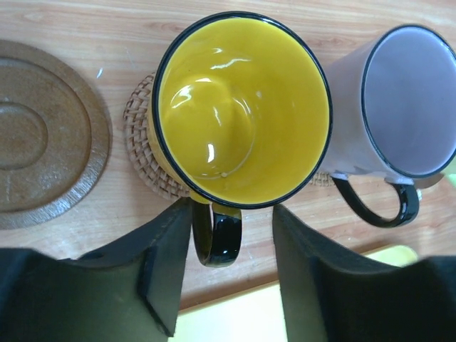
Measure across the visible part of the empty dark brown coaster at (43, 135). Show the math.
Real size ≈ 9.7 cm
Opposite edges: (55, 57), (55, 216)
Apparent size = 216 - 57 = 159 px
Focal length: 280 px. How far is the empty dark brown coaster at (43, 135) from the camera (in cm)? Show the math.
Distance from the camera = focal length * real size / apparent size = 280 * 9.7 / 159 = 17.1 cm
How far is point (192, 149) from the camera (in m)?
0.200
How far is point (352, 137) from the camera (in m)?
0.158
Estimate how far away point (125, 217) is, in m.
0.194
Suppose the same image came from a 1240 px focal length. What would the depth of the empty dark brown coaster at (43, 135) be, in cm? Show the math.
Distance from the camera = focal length * real size / apparent size = 1240 * 9.7 / 159 = 75.6 cm
